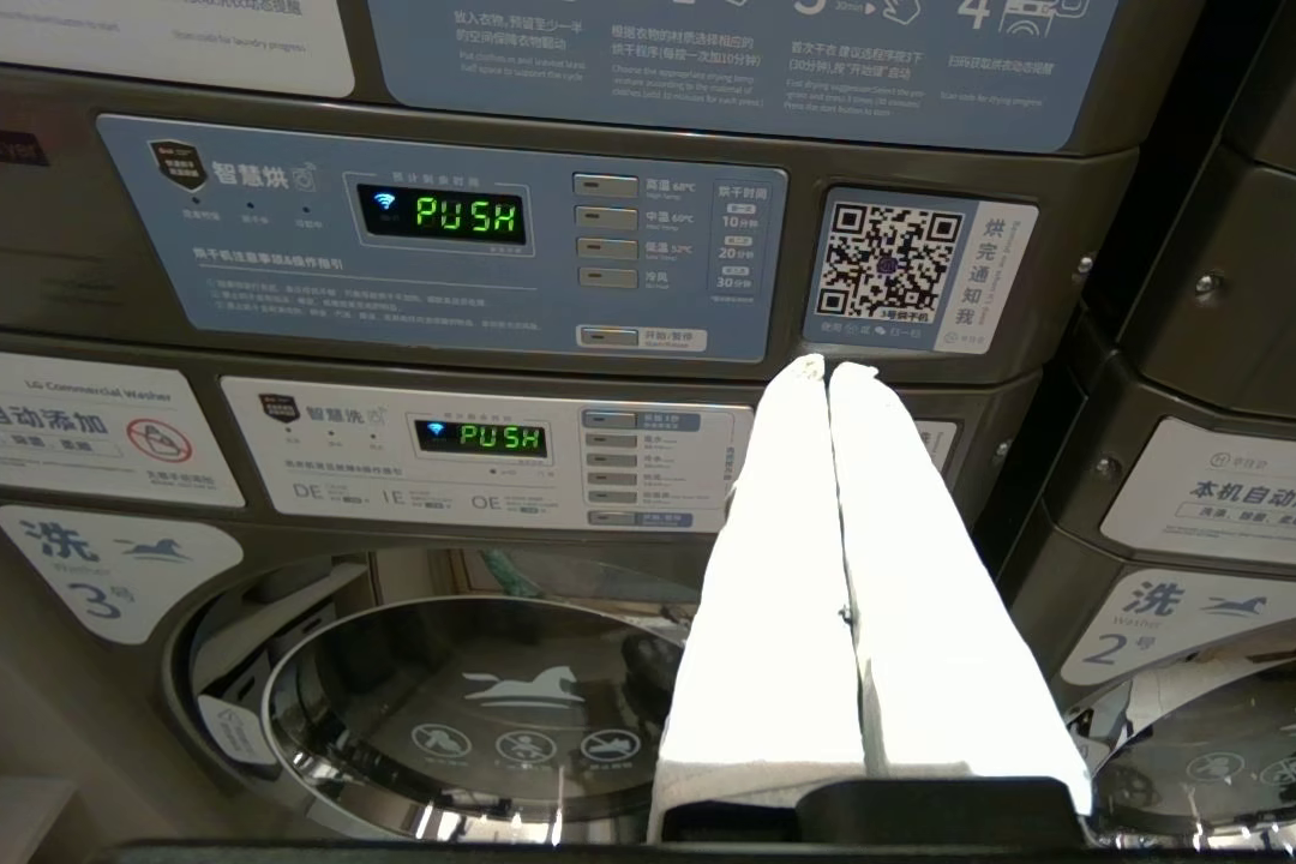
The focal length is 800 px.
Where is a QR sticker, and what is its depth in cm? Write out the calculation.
Position in the image: (889, 253)
Opposite edges: (825, 257), (949, 269)
Span in pixels = √((949 − 825)² + (269 − 257)²) = 125 px
Physical span ≈ 6.2 cm
Depth = focal length × physical span ÷ span in pixels = 800 × 6.2 ÷ 125 = 39.7 cm
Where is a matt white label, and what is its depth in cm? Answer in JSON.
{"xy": [1230, 496], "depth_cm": 49.6}
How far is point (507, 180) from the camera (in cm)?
33.5
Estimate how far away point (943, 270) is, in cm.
38.9
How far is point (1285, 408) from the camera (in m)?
0.447
